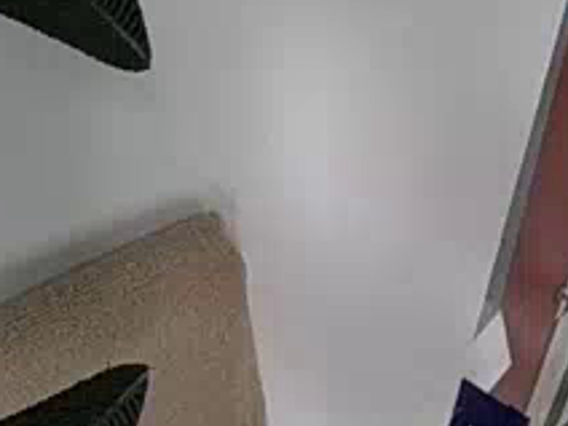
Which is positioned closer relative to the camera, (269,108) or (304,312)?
(269,108)

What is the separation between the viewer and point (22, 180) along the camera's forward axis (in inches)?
10.23

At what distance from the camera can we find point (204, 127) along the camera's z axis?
30.1cm

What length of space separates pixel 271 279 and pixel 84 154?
0.16 metres

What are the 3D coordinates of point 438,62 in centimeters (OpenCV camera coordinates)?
(10.5, -10.2, 38.4)

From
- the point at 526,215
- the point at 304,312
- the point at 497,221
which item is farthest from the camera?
the point at 526,215

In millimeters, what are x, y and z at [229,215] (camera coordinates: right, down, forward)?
(-30, 2, 341)

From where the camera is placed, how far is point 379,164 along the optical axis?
0.40 meters

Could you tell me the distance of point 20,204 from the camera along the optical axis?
0.26 metres

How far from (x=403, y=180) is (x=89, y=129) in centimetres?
23.4

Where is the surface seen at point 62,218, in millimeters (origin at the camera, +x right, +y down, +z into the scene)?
(-97, 3, 279)

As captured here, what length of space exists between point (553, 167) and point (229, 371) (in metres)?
2.63

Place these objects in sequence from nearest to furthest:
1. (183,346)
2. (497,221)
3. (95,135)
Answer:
1. (95,135)
2. (183,346)
3. (497,221)

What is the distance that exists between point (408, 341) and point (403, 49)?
0.994ft

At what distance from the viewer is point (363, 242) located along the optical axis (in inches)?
17.05

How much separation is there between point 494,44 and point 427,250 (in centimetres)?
18.2

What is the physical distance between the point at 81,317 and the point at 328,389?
0.876ft

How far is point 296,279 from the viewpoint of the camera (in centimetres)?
40.6

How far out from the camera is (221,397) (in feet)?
1.30

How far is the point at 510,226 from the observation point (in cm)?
241.9

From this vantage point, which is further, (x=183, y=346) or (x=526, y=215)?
(x=526, y=215)

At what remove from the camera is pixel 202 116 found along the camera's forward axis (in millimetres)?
297

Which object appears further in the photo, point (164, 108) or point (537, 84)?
point (537, 84)
